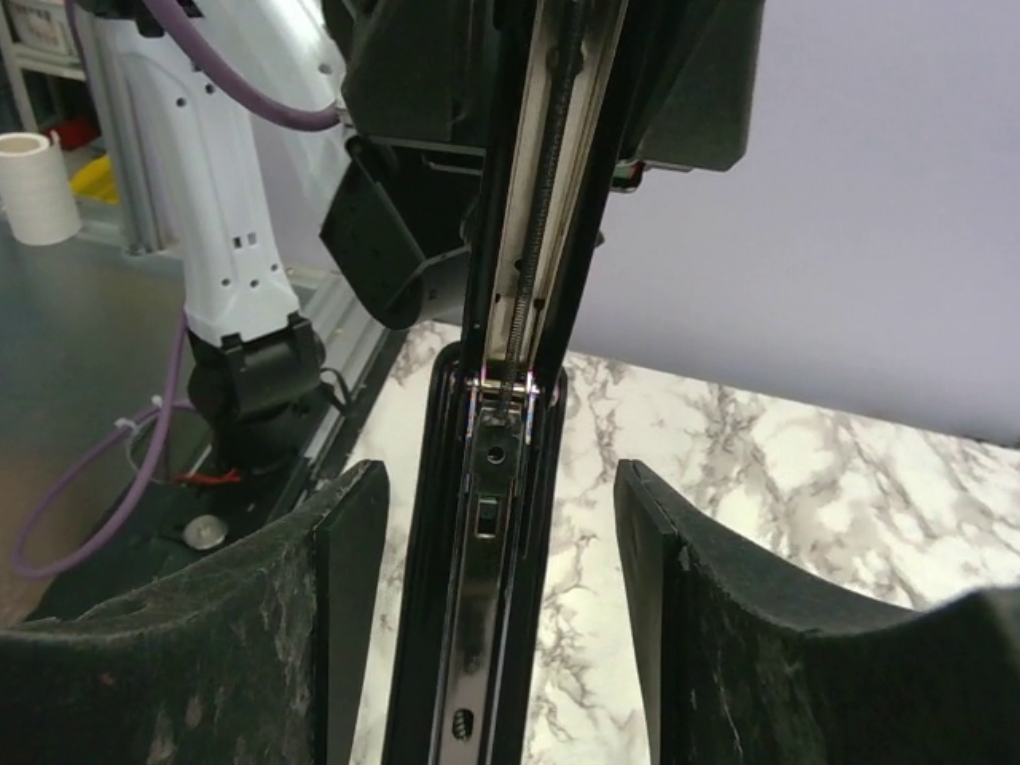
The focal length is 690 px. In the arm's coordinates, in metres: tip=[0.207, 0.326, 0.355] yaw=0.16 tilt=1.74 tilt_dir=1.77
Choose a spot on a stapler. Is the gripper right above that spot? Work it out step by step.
Stapler: pixel (478, 639)
Going straight down, the gripper lands at: (504, 474)
Gap right in the picture ≈ 0.000 m
Gap up in the picture ≈ -0.025 m
Picture right, in the arm's axes = (cos(yaw), sin(yaw)) = (cos(0.16), sin(0.16)) = (0.987, 0.159)
Picture up, in the arm's axes = (-sin(yaw), cos(yaw)) = (-0.159, 0.987)
Move = gap right * picture right + gap up * picture up = 0.000 * (0.987, 0.159) + (-0.025) * (-0.159, 0.987) = (0.004, -0.025) m
New position = tip + move = (0.207, 0.326) + (0.004, -0.025) = (0.211, 0.301) m
Length of the move = sqrt(0.004^2 + (-0.025)^2) = 0.025 m
Lined up (within 0.02 m)? 0.025 >= 0.02, so no
